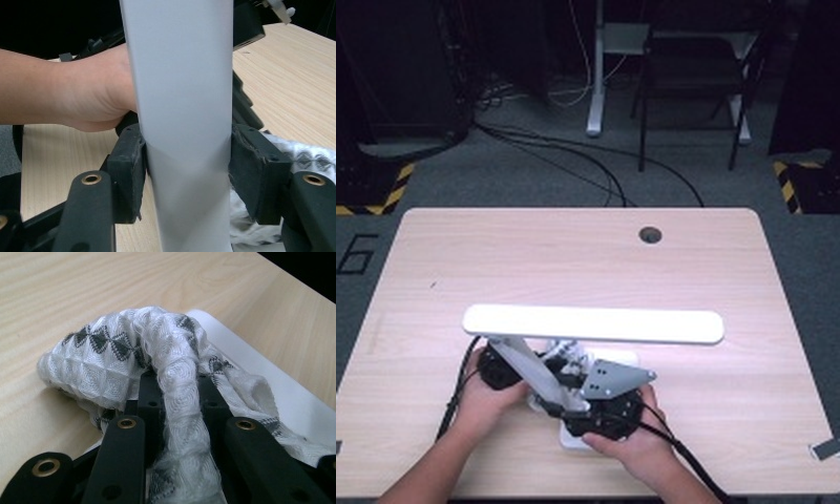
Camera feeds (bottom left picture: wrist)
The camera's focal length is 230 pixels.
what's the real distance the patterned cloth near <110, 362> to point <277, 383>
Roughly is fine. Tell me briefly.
It's about 18 cm.
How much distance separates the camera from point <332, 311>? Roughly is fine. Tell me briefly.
Close to 40 cm.
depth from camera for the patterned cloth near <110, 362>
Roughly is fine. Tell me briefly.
The depth is 9 cm.
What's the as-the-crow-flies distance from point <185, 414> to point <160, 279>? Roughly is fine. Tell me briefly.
About 21 cm, straight-line.
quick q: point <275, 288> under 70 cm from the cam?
Yes
